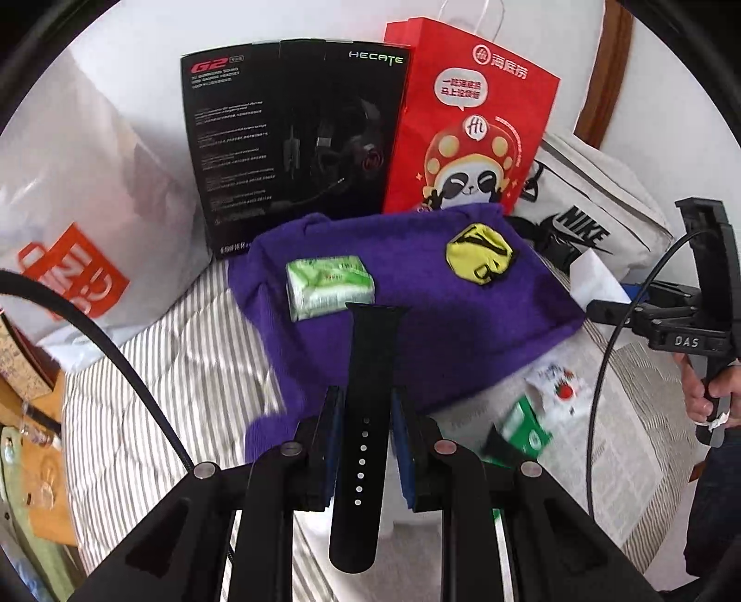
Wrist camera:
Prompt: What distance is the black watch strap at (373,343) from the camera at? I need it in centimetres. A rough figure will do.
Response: Somewhere near 14 centimetres.

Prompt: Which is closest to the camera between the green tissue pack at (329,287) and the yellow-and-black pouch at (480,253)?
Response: Should be the green tissue pack.

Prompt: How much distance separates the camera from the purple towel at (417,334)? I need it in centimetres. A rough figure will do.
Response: Looks like 26 centimetres.

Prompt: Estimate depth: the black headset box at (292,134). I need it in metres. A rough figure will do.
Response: Depth: 0.22 metres.

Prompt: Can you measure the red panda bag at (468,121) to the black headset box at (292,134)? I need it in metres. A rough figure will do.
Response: About 0.20 metres.

